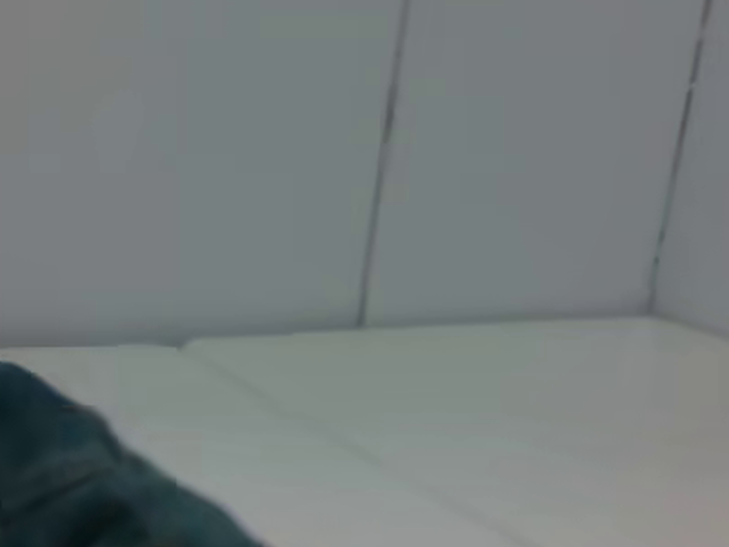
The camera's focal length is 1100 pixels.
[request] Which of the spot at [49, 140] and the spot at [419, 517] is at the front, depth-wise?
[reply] the spot at [419, 517]
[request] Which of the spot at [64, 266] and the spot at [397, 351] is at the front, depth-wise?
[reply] the spot at [64, 266]
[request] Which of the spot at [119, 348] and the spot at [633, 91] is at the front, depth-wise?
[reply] the spot at [119, 348]
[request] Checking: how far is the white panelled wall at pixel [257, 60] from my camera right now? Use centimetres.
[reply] 83.9 cm
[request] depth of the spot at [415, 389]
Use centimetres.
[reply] 82.5 cm
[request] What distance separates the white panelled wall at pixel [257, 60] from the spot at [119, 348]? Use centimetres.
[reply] 24.4 cm
